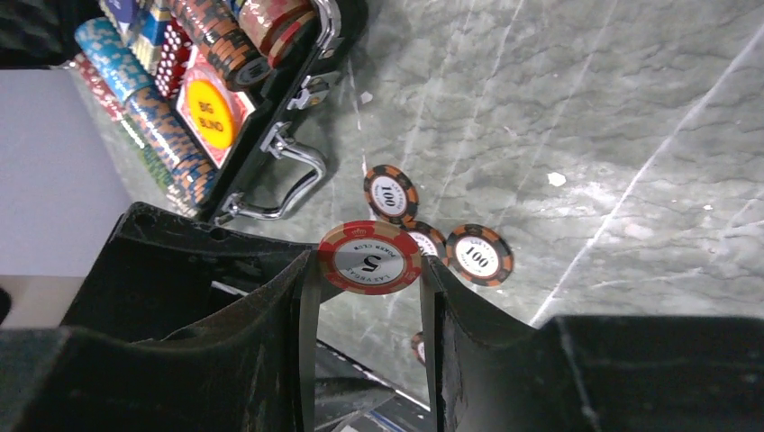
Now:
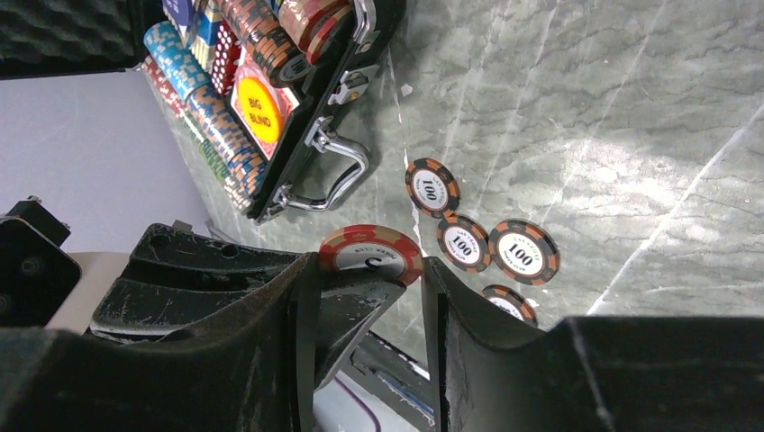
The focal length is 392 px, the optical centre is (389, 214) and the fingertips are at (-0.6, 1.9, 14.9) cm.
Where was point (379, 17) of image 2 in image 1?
[344, 24]
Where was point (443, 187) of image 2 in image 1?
[402, 193]
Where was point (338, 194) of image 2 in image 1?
[292, 202]
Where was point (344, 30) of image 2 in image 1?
[308, 35]
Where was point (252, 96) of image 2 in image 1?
[203, 100]
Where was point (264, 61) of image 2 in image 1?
[220, 63]
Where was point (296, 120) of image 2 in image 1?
[253, 124]
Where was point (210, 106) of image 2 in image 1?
[153, 109]
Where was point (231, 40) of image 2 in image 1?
[181, 41]
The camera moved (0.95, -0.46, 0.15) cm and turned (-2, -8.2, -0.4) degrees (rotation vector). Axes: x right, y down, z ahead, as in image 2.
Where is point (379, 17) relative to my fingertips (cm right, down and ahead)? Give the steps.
In image 1: (344, 24)
Lens distortion: small
Corrected for the turn = (344, 24) rotated by (2, 8.2, 0.4) degrees = (401, 8)
Disparity in x = 401 − 379 = 22 px
Pixels from centre = 401 − 389 = 12 px
Depth = (focal length × move right − pixels from centre × move ahead) ÷ disparity = (392 × 0.95 − 12 × 0.15) ÷ 22 = (372.4 − 1.8) ÷ 22 = 370.6 ÷ 22 = 16.8 cm
Right of the camera = (x − centre x) × depth ÷ focal length = (379 − 389) × 16.8 ÷ 392 = -0.4 cm
Down from the camera = (y − centre y) × depth ÷ focal length = (17 − 214) × 16.8 ÷ 392 = -8.4 cm
From the fingertips = (right, down, depth) − fingertips = (-0.4, -8.4, 16.8) − (-0.6, 1.9, 14.9) = (0.2, -10.3, 1.9) cm
Between the fingers? no
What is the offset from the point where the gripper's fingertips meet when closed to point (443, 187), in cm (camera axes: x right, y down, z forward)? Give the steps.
In image 1: (402, 193)
Lens distortion: small
Corrected for the turn = (402, 193) rotated by (2, 8.2, 0.4) degrees = (459, 179)
Disparity in x = 459 − 443 = 16 px
Pixels from centre = 459 − 389 = 70 px
Depth = (focal length × move right − pixels from centre × move ahead) ÷ disparity = (392 × 0.95 − 70 × 0.15) ÷ 16 = (372.4 − 10.5) ÷ 16 = 361.9 ÷ 16 = 22.6 cm
Right of the camera = (x − centre x) × depth ÷ focal length = (443 − 389) × 22.6 ÷ 392 = 3.1 cm
Down from the camera = (y − centre y) × depth ÷ focal length = (187 − 214) × 22.6 ÷ 392 = -1.6 cm
From the fingertips = (right, down, depth) − fingertips = (3.1, -1.6, 22.6) − (-0.6, 1.9, 14.9) = (3.7, -3.5, 7.7) cm
Between the fingers? no
